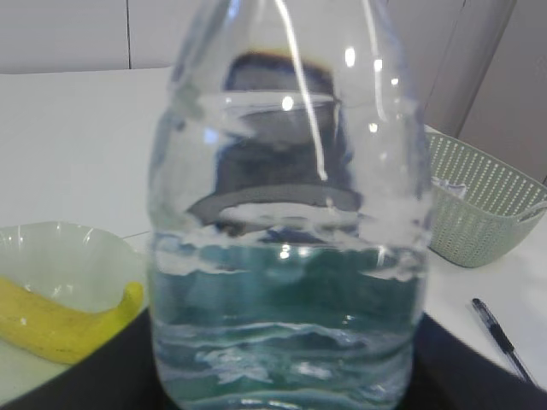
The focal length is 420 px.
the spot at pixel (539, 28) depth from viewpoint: 59.7 inches
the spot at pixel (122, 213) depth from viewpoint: 20.9 inches
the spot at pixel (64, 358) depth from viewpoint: 13.3 inches
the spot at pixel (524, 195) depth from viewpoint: 22.6 inches
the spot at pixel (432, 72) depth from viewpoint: 64.4 inches
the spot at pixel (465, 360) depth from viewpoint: 3.0 inches
